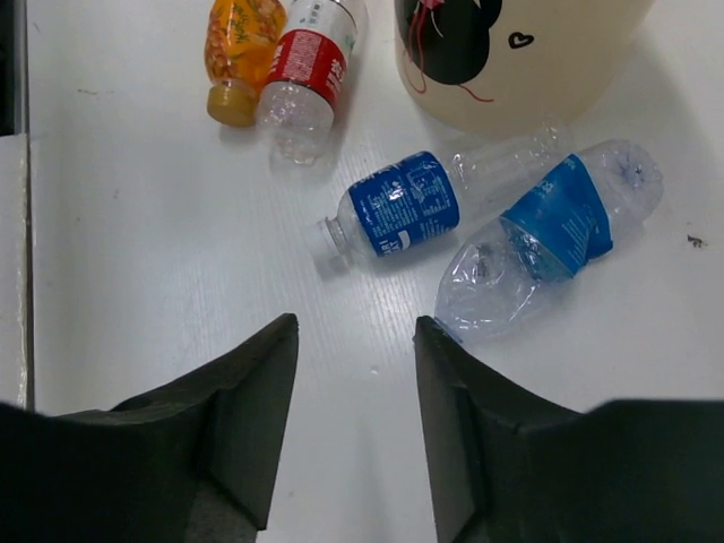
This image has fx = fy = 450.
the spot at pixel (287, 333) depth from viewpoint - 5 in.
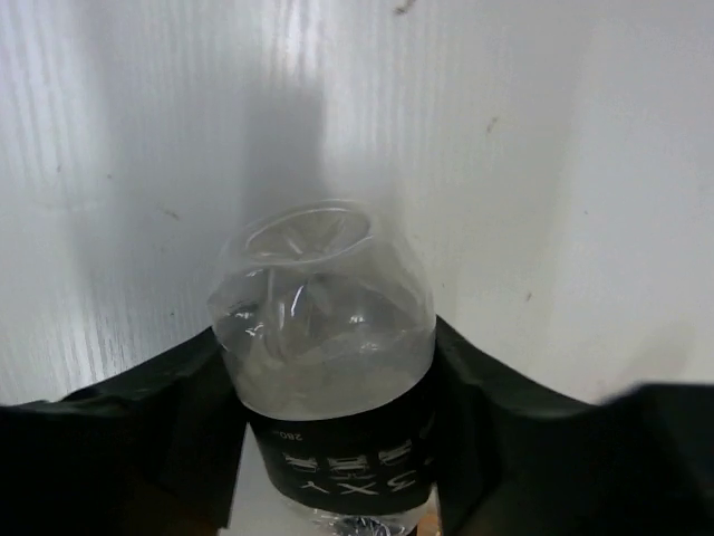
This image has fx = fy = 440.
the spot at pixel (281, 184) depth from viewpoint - 6 in.
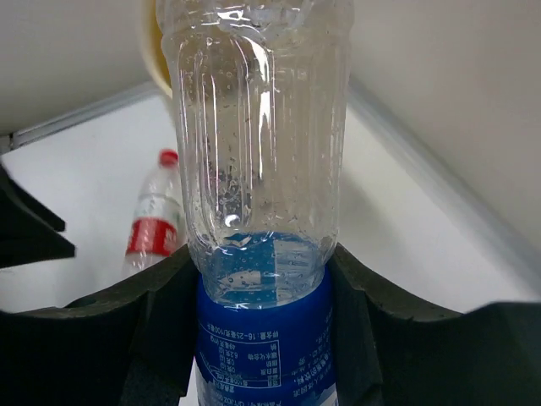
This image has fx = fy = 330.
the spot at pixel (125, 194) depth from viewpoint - 22 in.
